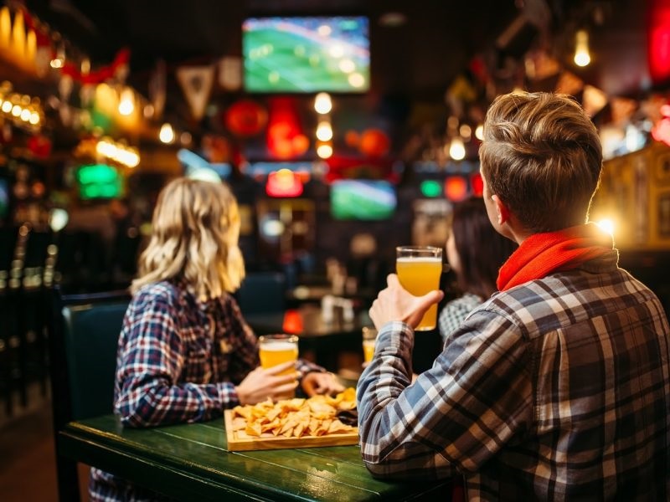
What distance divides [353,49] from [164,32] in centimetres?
195

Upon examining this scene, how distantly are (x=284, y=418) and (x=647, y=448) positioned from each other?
2.63ft

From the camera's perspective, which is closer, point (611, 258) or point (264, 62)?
point (611, 258)

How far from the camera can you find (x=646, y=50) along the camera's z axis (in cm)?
577

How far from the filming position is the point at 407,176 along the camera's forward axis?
1677 centimetres

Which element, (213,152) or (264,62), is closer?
(264,62)

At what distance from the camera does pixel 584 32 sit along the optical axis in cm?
420

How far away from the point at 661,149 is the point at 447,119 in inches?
223

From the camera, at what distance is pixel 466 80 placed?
24.0ft

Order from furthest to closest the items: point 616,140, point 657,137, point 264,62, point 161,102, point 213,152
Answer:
point 213,152
point 616,140
point 161,102
point 264,62
point 657,137

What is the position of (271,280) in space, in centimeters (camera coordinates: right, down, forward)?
(-49, 23, 499)

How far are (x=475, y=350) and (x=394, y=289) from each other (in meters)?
0.41

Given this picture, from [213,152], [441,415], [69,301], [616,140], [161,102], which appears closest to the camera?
[441,415]

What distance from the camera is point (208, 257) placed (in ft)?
6.71

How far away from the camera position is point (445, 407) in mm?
1138

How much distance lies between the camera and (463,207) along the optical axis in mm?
2418

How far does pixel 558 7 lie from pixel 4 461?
463 cm

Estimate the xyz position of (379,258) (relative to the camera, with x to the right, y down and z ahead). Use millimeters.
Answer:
(716, 127, 10367)

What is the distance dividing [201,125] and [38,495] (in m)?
7.50

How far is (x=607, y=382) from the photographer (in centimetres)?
115

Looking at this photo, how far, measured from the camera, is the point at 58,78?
6.80 m

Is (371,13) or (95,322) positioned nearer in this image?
(95,322)

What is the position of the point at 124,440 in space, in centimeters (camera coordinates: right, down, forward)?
(-52, 47, 160)
